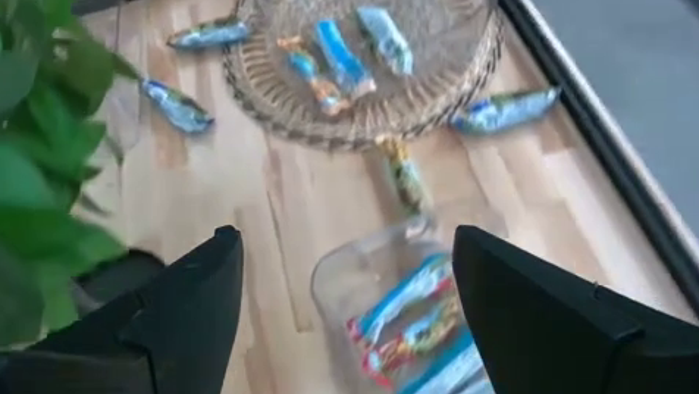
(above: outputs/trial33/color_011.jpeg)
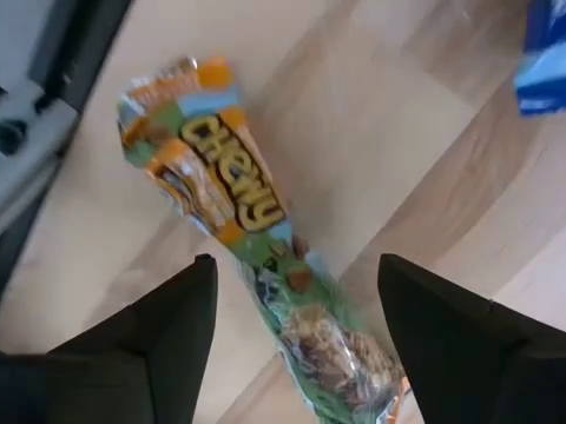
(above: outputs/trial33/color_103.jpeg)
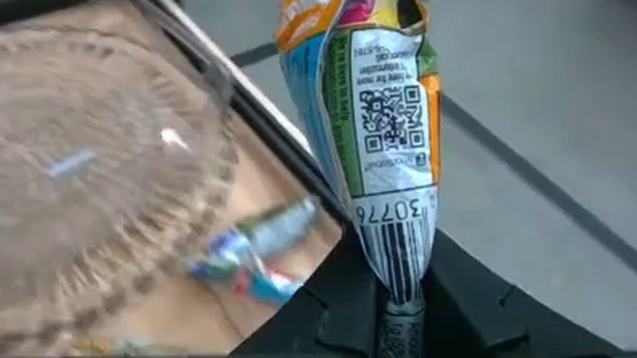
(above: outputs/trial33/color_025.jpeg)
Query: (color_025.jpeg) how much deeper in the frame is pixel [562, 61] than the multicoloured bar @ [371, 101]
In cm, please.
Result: 214.6 centimeters
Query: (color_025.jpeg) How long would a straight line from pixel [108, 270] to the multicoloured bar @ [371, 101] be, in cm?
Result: 40.2 centimeters
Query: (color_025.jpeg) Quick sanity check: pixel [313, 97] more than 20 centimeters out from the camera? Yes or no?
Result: no
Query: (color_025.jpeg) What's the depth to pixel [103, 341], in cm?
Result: 39.0 centimeters
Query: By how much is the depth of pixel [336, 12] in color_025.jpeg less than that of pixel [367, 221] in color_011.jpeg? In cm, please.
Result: 44.2 centimeters
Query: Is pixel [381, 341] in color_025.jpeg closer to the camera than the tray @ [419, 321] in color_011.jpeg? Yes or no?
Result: yes
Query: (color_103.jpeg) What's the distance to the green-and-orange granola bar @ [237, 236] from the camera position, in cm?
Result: 11.0 centimeters
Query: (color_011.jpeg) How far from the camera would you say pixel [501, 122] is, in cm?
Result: 55.3 centimeters
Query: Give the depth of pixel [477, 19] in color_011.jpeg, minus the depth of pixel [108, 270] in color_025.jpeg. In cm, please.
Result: 20.2 centimeters
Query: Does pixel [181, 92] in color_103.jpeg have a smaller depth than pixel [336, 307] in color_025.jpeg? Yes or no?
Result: no
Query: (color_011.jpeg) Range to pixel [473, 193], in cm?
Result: 53.5 centimeters
